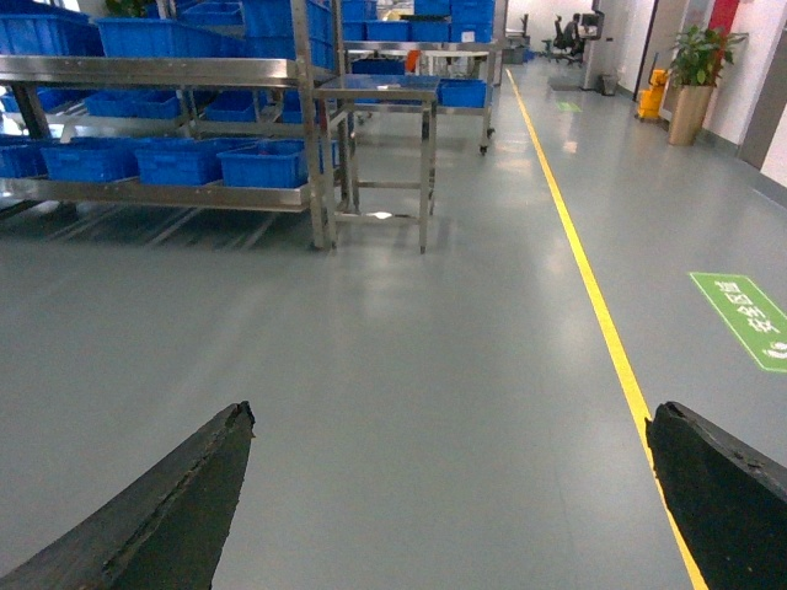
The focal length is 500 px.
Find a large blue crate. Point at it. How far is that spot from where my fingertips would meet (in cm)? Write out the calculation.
Where the fingertips would meet: pixel (444, 417), depth ≈ 10.1 cm
Large blue crate: pixel (268, 165), depth ≈ 224.2 cm
Forward = object depth - fingertip depth = 224.2 - 10.1 = 214.1 cm
Right of the fingertips ≈ -60.8 cm
Down from the fingertips ≈ -66.3 cm
Distance = √(forward² + right² + down²) = √(214.1² + (-60.8)² + (-66.3)²) = 232.2 cm
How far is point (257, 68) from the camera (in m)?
1.99
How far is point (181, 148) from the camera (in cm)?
260.5
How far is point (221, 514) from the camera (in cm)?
8.7
